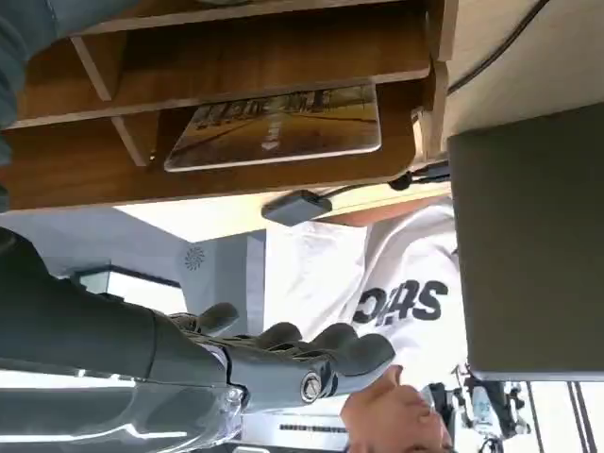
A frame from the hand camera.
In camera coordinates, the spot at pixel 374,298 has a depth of 68 centimeters.
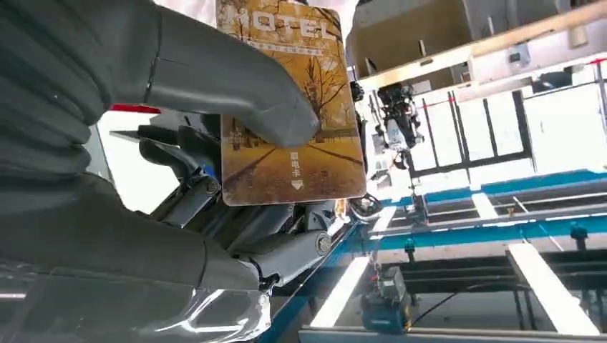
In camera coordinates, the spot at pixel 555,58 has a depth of 232 centimeters.
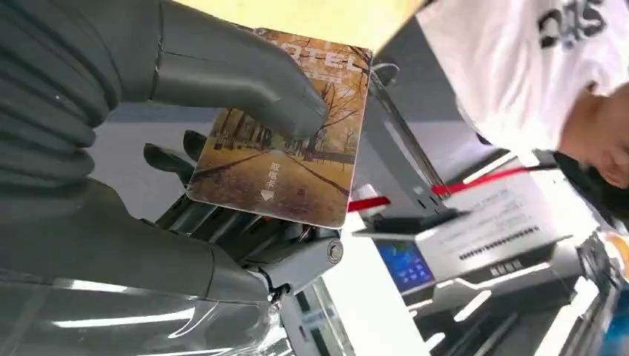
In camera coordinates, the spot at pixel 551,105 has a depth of 55 centimeters.
